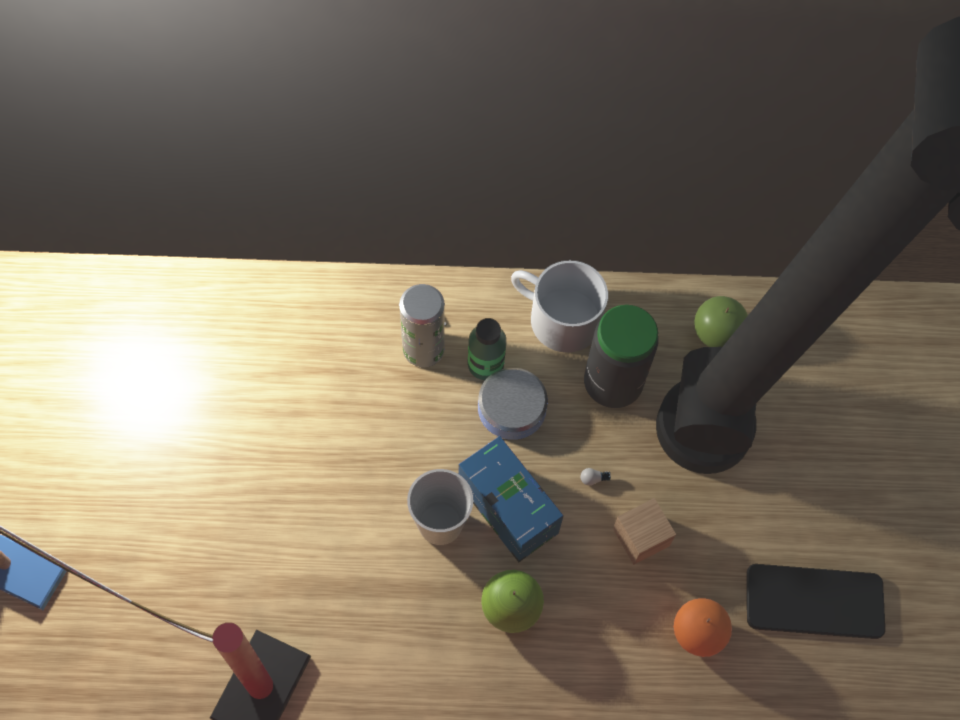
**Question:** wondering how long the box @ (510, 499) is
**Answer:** The longest measurement of the box @ (510, 499) is around 0.13 metres.

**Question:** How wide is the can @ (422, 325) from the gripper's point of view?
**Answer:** Width-wise, the can @ (422, 325) comes in at 0.05 metres.

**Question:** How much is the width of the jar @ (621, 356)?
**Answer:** Side to side, the width of the jar @ (621, 356) is about 0.07 metres.

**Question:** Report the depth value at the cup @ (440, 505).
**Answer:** Looking through the camera, the cup @ (440, 505) is about 1.61 metres away.

